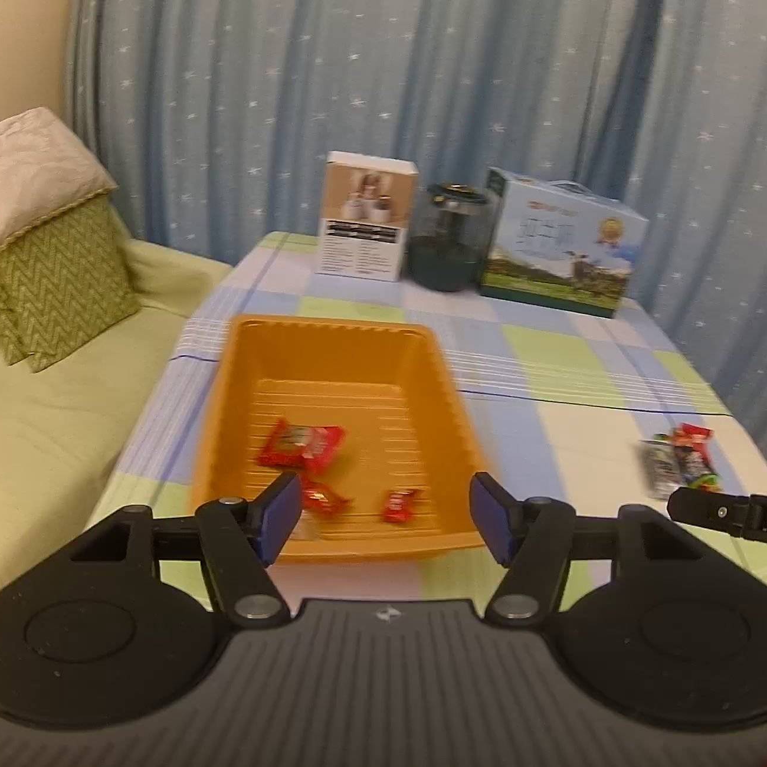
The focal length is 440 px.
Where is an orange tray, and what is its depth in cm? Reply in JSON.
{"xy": [374, 379], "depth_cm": 48.4}
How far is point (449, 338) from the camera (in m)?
0.593
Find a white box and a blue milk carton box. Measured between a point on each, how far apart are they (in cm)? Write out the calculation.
White box: pixel (367, 193), depth ≈ 62.5 cm
Blue milk carton box: pixel (564, 246), depth ≈ 67.6 cm
Gap in the image plane ≈ 33.0 cm
Depth gap = 67.6 − 62.5 = 5.1 cm
Distance = √(gap in the image plane² + depth gap²) = √(33.0² + 5.1²) = 33.4 cm
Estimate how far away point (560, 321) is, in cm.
70.2
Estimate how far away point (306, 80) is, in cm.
86.0
